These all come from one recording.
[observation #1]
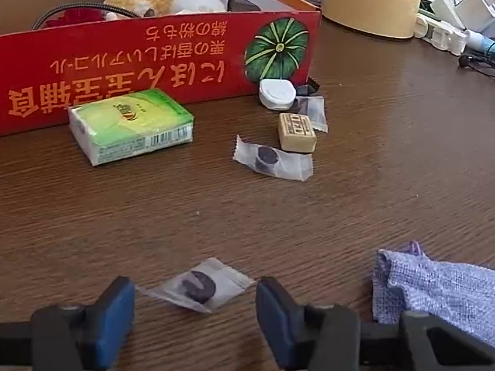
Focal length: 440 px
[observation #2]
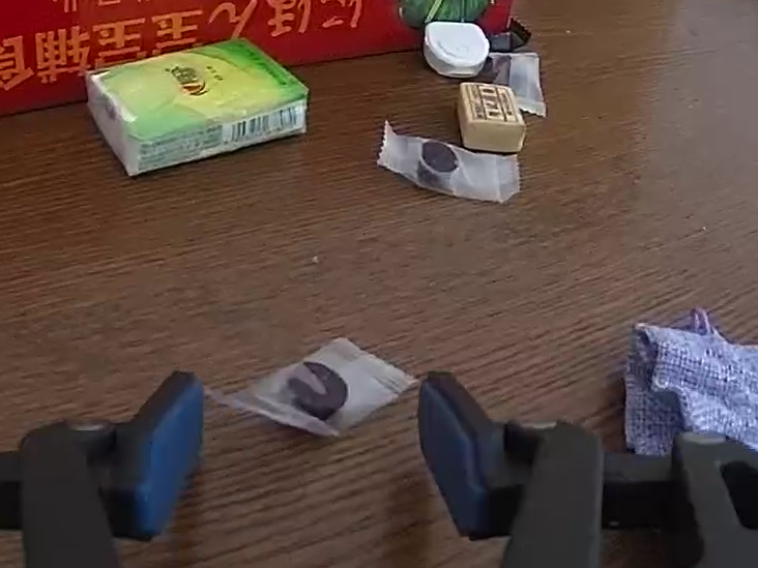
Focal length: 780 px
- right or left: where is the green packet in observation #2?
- Left.
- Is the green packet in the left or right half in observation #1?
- Left.
